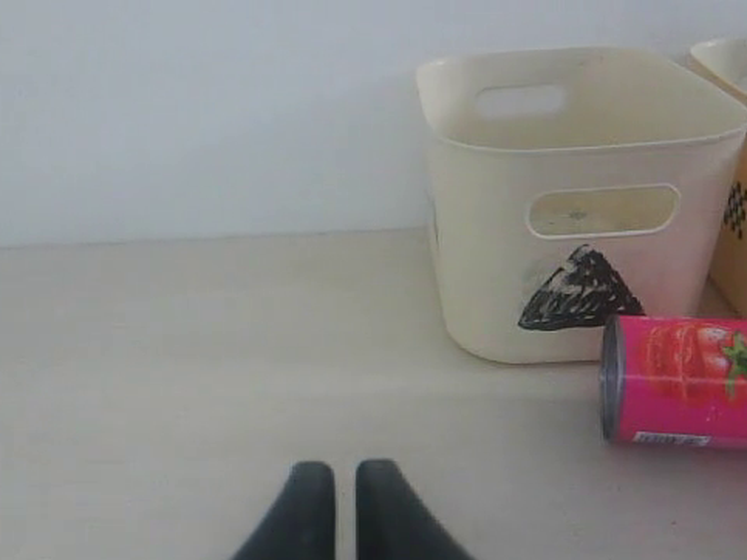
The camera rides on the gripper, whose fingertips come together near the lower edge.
- Is the circle bin at (583,163) right of the gripper or left of it?
= right
- how far forward along the tool axis is the circle bin at (583,163) relative to the finger tips
(Unit: centimetres) Number only.
= 30.4
- up/down in my cam frame to face the circle bin at (583,163)
= up
